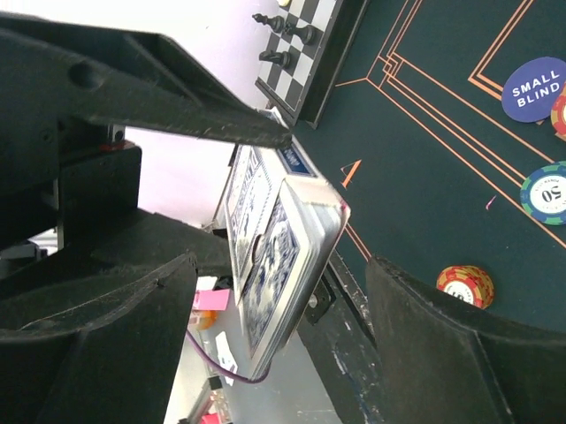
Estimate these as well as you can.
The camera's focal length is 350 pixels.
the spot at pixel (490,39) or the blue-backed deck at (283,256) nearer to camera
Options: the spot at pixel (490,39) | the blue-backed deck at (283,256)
the blue-backed deck at (283,256)

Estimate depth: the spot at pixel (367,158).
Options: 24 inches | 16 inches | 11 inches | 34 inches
16 inches

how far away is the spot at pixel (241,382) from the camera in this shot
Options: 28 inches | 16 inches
28 inches

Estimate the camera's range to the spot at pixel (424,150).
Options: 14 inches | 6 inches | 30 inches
14 inches

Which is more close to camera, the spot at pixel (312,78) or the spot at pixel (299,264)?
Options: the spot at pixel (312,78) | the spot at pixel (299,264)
the spot at pixel (299,264)

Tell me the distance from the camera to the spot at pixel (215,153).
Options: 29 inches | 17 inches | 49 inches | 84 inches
29 inches

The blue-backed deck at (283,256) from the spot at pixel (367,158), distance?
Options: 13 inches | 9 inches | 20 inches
13 inches

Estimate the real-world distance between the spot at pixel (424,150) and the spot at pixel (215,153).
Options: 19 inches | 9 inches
19 inches

